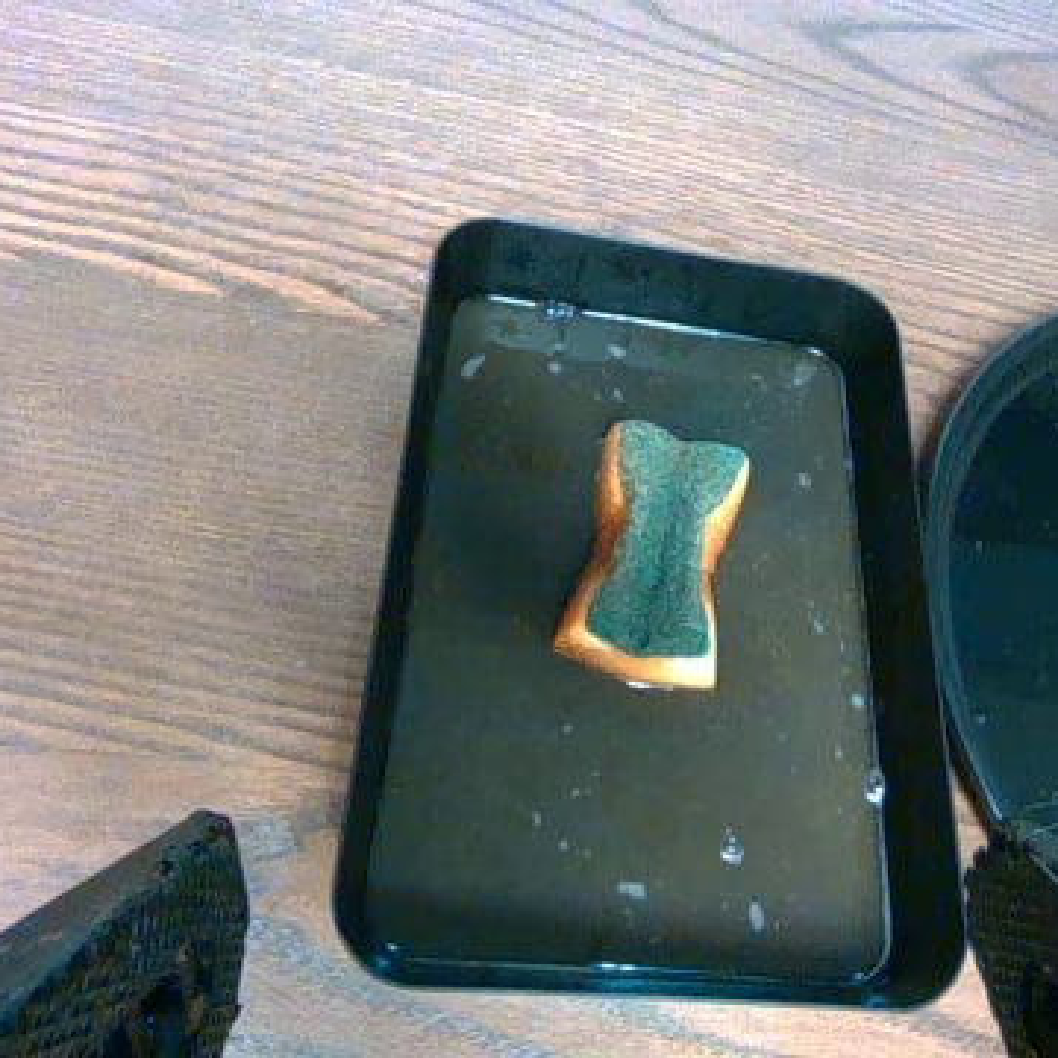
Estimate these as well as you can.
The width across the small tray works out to 7.6in.
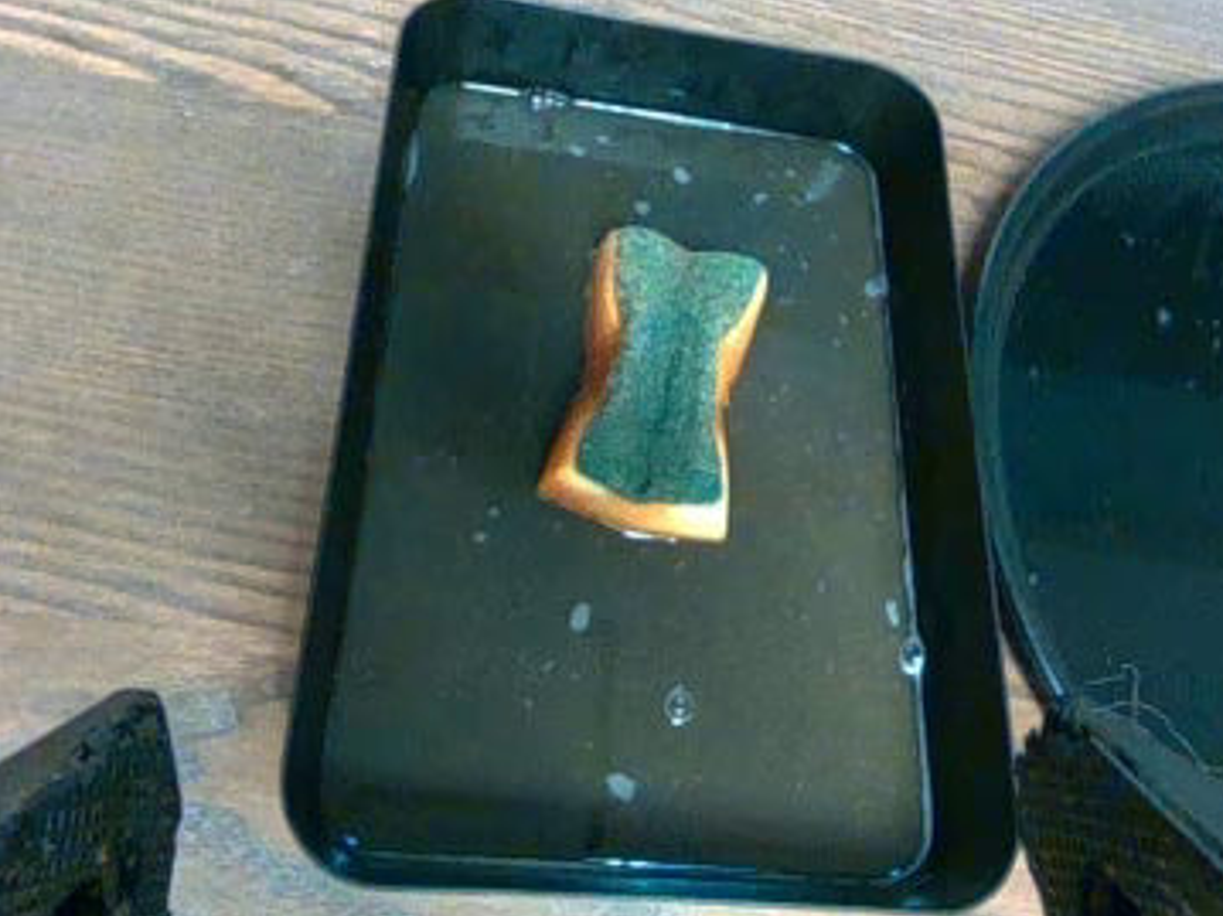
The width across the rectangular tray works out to 7.6in.
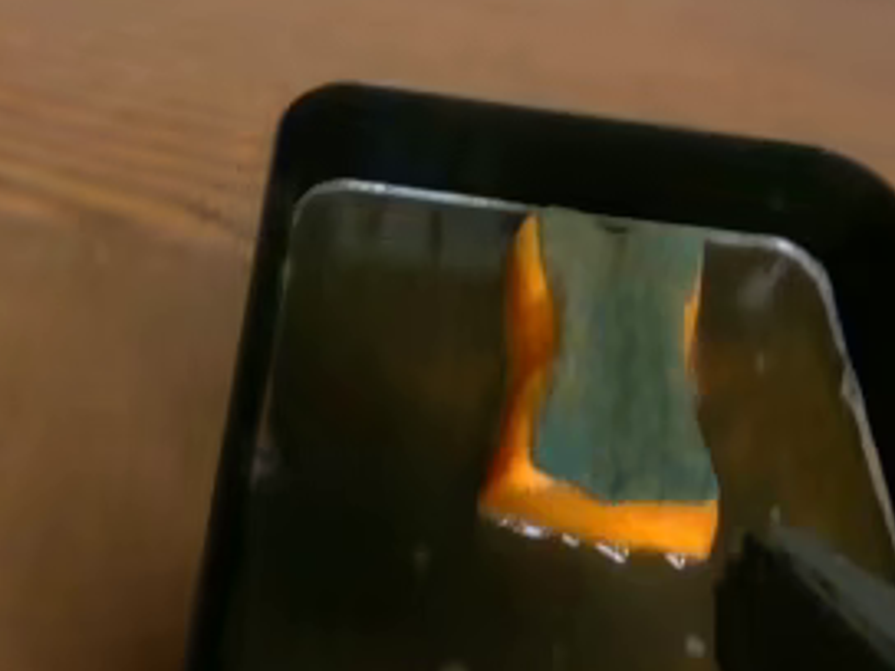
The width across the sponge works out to 1.9in.
